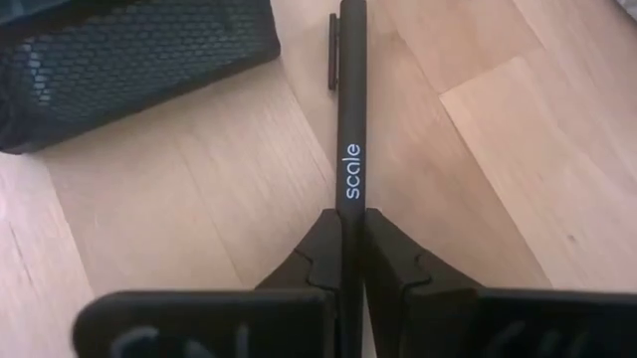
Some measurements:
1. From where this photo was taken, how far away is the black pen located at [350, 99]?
about 10.8 centimetres
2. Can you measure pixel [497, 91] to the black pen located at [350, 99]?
about 5.6 centimetres
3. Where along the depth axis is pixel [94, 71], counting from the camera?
about 9.5 centimetres
